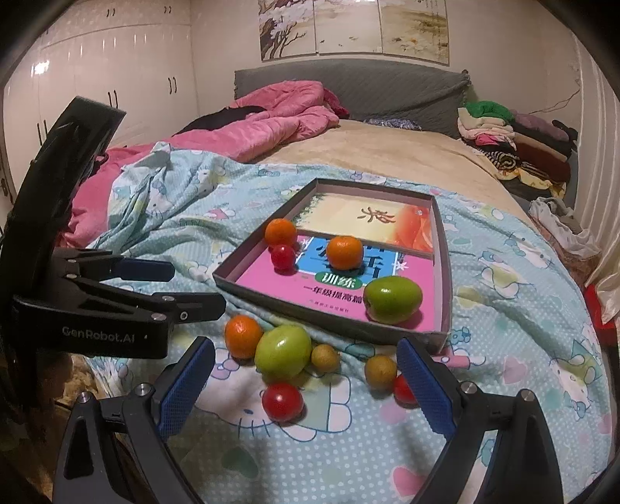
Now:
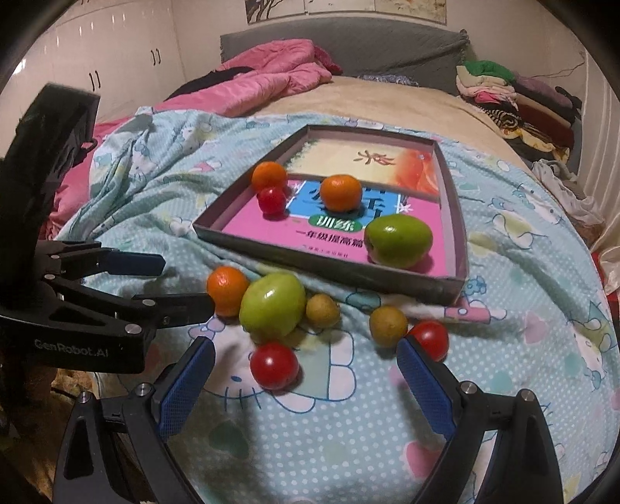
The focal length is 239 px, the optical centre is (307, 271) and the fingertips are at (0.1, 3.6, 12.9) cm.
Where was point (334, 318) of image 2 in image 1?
[335, 365]
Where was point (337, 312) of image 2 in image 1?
[337, 359]
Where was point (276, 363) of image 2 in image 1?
[284, 400]
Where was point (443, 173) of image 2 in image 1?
[438, 230]
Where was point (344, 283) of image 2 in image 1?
[344, 335]
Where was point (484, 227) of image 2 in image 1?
[473, 281]
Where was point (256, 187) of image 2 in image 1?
[269, 242]
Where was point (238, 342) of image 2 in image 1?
[251, 380]
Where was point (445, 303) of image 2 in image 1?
[431, 352]
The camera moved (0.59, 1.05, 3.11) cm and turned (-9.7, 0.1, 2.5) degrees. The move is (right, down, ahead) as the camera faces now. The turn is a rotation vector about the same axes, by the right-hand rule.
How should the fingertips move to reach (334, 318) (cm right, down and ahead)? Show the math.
Match in image 1: (335, 365)
Lens distortion: small
Corrected for the turn = (335, 365) rotated by (9.7, -0.1, -2.5) degrees = (336, 320)
Disparity in x = 336 - 334 = 2 px, too small to triangulate
Estimated depth ≈ 15.5 cm
Right of the camera = (x - centre x) × depth / focal length = (334 - 307) × 15.5 / 239 = 1.8 cm
Down from the camera = (y - centre y) × depth / focal length = (318 - 271) × 15.5 / 239 = 3.0 cm
Offset = (right, down, depth) - fingertips = (1.8, 3.0, 15.5) - (0.1, 3.6, 12.9) = (1.7, -0.6, 2.6) cm
Is that point where the fingertips would close? no
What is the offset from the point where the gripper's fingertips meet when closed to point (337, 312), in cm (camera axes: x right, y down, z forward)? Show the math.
Match in image 1: (337, 359)
Lens distortion: small
Corrected for the turn = (337, 359) rotated by (9.7, -0.1, -2.5) degrees = (338, 314)
Disparity in y = 314 - 312 = 2 px, too small to triangulate
Estimated depth ≈ 15.6 cm
Right of the camera = (x - centre x) × depth / focal length = (337 - 307) × 15.6 / 239 = 2.0 cm
Down from the camera = (y - centre y) × depth / focal length = (312 - 271) × 15.6 / 239 = 2.7 cm
Offset = (right, down, depth) - fingertips = (2.0, 2.7, 15.6) - (0.1, 3.6, 12.9) = (1.9, -0.9, 2.7) cm
Is that point where the fingertips would close? no
